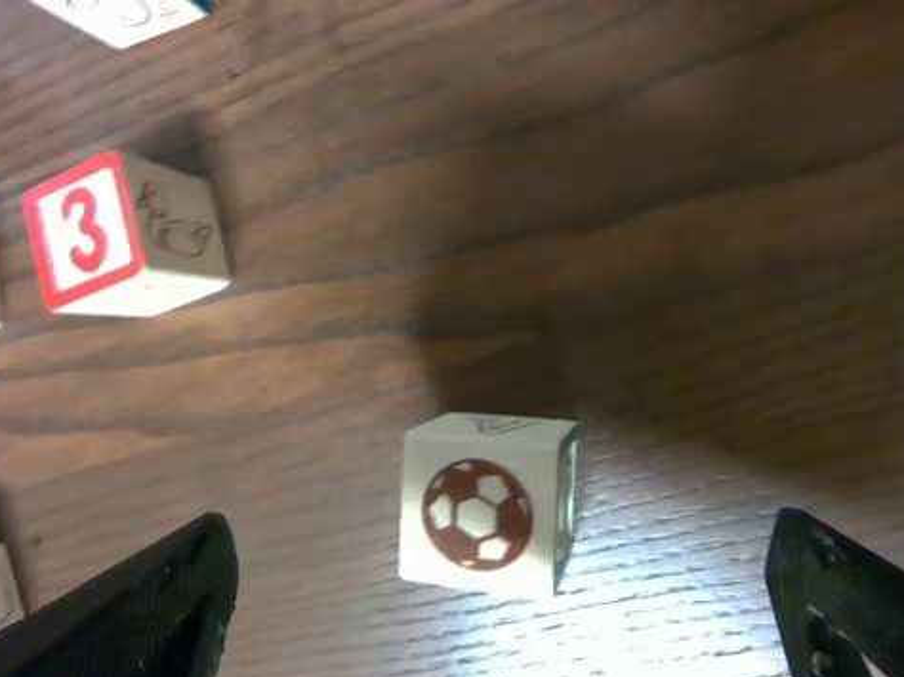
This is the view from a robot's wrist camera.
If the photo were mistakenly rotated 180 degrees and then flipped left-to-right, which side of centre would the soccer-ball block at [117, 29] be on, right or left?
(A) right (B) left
(B) left
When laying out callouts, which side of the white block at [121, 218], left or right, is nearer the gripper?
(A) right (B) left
(A) right
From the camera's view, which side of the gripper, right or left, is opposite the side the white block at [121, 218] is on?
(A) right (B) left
(A) right
